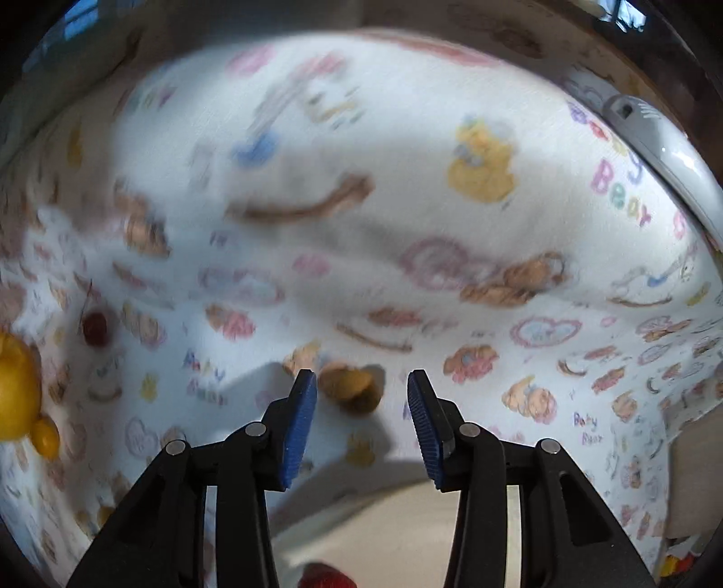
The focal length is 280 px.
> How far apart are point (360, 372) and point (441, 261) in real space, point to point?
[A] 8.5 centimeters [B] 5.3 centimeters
A
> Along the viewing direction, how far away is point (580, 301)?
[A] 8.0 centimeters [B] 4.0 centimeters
A
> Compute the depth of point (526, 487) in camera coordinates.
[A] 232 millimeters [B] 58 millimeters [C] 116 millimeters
B
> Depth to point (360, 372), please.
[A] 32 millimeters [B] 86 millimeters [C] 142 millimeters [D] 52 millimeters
C
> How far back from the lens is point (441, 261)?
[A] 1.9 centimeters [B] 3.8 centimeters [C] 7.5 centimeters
C
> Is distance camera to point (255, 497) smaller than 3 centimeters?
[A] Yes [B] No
B
